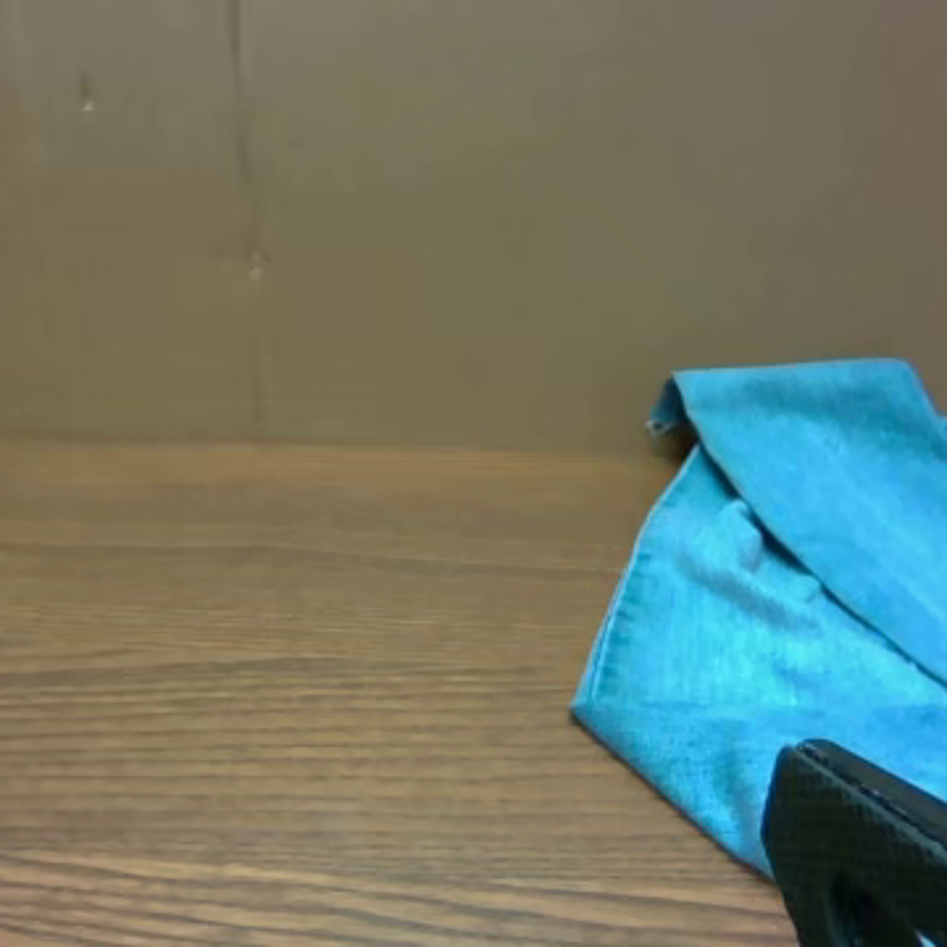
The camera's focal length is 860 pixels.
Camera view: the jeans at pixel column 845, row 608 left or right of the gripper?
Should be right.
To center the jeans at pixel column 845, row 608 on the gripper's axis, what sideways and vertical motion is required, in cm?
The gripper should go 24.7 centimetres right and 17.8 centimetres down.
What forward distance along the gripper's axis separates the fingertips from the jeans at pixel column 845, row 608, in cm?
About 30.2 centimetres.
